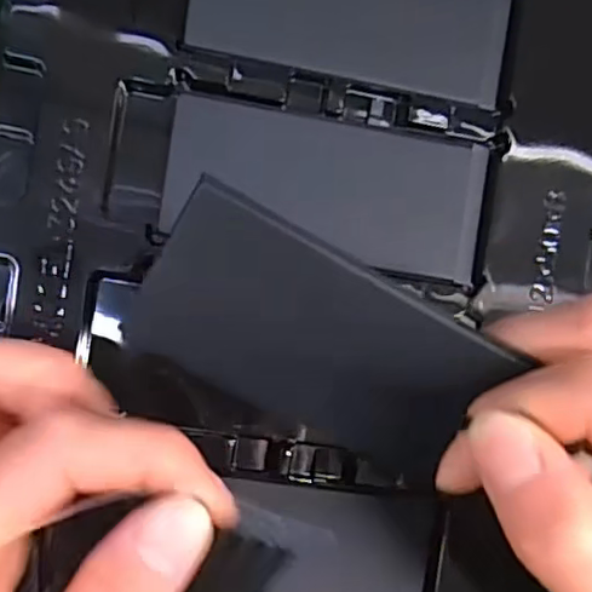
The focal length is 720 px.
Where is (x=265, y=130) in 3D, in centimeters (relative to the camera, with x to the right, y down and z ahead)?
(-1.0, -5.6, 24.5)

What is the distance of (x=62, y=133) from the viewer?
0.227 metres

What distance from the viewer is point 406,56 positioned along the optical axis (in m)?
0.254

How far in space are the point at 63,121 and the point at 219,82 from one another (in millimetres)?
52

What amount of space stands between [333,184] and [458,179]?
1.72 inches

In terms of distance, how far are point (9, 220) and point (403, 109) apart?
0.449ft

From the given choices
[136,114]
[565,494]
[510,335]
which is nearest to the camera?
[565,494]

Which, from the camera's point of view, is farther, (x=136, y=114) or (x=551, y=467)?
(x=136, y=114)

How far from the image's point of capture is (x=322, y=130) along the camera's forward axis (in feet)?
0.819

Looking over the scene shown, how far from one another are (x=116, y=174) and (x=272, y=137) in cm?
5.4

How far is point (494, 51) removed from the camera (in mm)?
257

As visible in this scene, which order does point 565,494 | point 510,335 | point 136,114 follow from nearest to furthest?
point 565,494, point 510,335, point 136,114

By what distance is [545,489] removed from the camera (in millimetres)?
148

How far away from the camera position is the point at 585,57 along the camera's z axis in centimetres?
25.7

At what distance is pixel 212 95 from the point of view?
9.49 inches

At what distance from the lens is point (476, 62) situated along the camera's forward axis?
0.256 meters

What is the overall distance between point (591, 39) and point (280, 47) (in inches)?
4.27

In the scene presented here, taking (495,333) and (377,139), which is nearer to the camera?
(495,333)

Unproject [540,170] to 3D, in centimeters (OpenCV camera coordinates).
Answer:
(8.5, -4.4, 25.5)

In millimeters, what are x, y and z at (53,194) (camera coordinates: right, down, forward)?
(-76, -32, 226)

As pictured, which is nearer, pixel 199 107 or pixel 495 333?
pixel 495 333

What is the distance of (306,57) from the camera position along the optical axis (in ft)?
0.815

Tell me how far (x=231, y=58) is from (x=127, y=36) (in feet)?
0.113
